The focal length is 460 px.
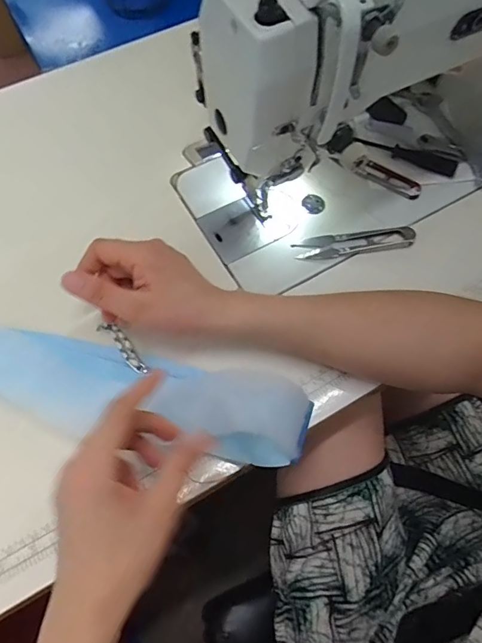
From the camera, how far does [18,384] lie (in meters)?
0.386

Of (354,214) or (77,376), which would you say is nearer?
(77,376)

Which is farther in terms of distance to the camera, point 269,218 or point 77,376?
point 269,218

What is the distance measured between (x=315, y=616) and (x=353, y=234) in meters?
0.372

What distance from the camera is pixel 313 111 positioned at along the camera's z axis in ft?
1.079

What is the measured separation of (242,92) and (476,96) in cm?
28.8

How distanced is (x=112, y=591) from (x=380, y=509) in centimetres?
28.4

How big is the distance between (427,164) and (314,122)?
20.8 cm

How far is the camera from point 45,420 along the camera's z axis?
1.247 ft

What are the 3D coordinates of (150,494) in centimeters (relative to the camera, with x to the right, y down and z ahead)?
(-5.5, 10.5, 28.0)

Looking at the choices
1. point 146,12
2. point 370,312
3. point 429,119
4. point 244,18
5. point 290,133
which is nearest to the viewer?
point 244,18

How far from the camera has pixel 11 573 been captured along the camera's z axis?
0.340 m

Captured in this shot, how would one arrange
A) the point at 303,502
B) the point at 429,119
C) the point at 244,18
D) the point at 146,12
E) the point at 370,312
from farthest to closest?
1. the point at 146,12
2. the point at 429,119
3. the point at 303,502
4. the point at 370,312
5. the point at 244,18

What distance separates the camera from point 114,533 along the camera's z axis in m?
0.267

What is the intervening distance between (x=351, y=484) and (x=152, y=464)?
211mm

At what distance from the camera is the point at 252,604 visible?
597 millimetres

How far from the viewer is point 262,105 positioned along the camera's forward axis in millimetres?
308

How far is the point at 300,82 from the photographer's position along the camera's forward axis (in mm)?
302

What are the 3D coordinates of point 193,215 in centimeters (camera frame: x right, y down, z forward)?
(-4.9, -11.0, 47.7)

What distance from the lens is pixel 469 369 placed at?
0.358 meters

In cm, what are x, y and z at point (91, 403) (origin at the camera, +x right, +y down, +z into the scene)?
(-12.5, 6.8, 38.2)

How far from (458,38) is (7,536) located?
51.4cm

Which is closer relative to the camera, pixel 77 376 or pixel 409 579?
pixel 77 376
